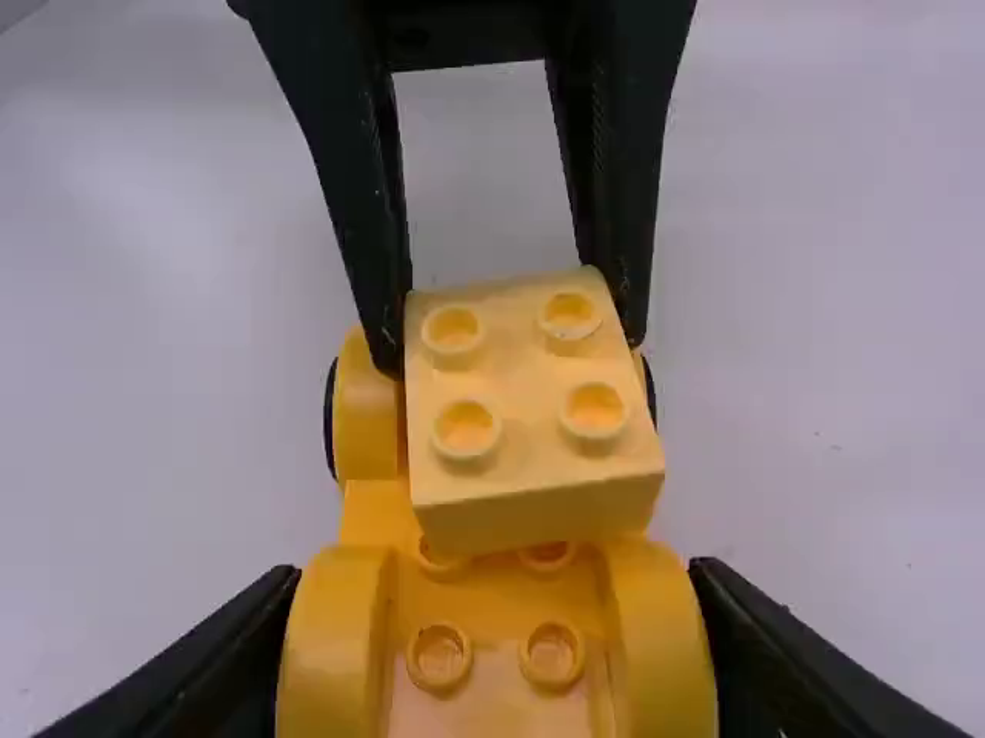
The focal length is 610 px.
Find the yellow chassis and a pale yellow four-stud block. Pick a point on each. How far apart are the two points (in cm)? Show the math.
Yellow chassis: pixel (496, 623), depth ≈ 8.8 cm
Pale yellow four-stud block: pixel (516, 368), depth ≈ 8.7 cm
Difference across the image ≈ 3.7 cm
Depth difference = 8.8 - 8.7 = 0.1 cm
Distance = sqrt(difference across the image^2 + depth difference^2) = sqrt(3.7^2 + 0.1^2) = 3.7 cm
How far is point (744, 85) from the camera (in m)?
0.246
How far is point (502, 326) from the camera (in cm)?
9.1
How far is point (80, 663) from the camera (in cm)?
10.7
